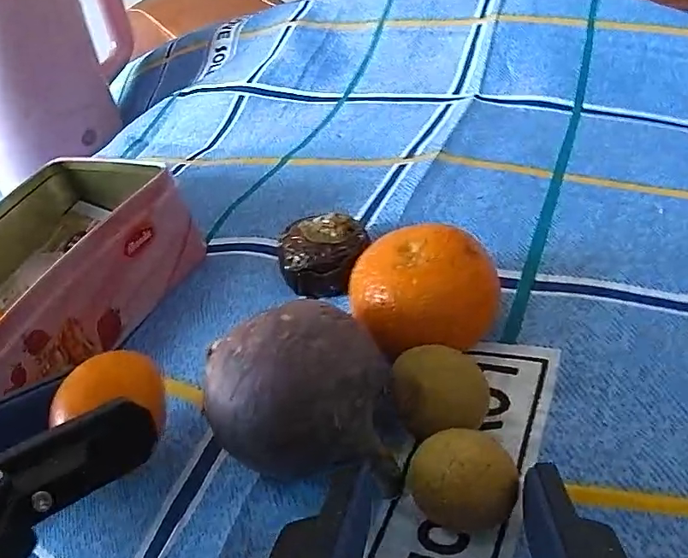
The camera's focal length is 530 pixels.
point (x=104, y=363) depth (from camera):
13.9 cm.
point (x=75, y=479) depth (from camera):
10.4 cm.
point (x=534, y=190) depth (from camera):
22.4 cm.
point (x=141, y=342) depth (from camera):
20.8 cm.
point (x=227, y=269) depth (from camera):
22.9 cm.
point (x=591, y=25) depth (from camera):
29.4 cm.
